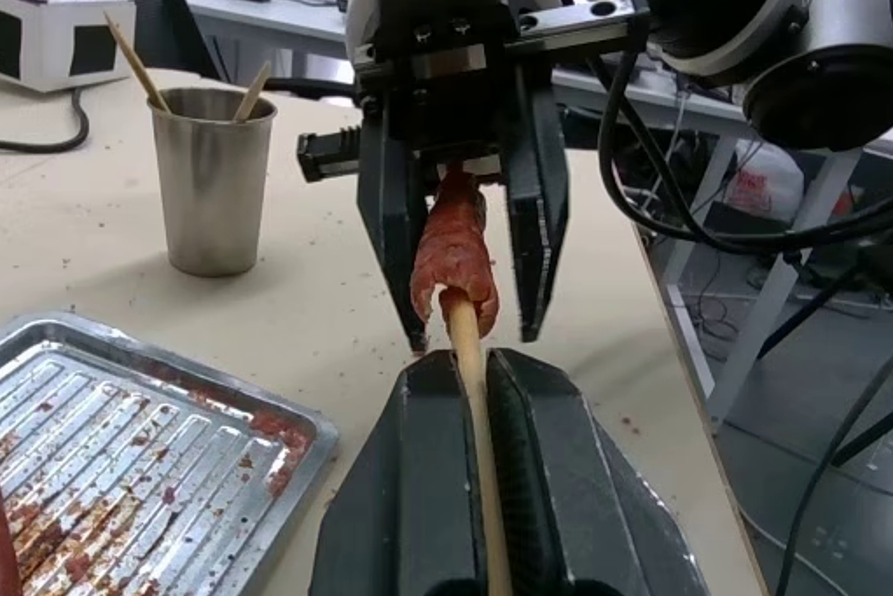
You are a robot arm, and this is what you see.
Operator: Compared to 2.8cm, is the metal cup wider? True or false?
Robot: true
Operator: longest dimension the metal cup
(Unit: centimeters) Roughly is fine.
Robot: around 10cm
